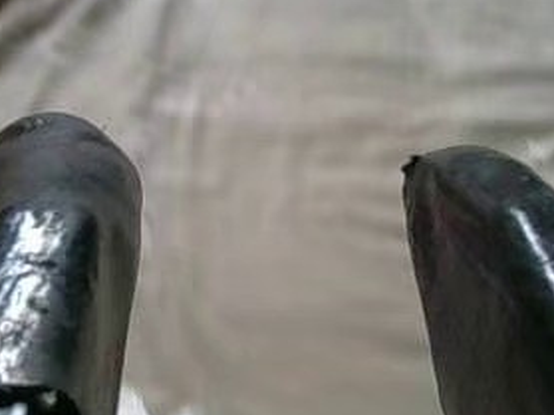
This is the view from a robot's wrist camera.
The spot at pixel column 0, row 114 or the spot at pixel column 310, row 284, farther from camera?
The spot at pixel column 0, row 114.
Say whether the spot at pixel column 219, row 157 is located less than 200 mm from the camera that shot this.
No.
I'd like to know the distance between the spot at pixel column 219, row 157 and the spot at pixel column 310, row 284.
Around 92 mm.
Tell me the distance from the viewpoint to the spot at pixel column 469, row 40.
Around 502 mm.
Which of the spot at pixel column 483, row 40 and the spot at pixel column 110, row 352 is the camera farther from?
The spot at pixel column 483, row 40.
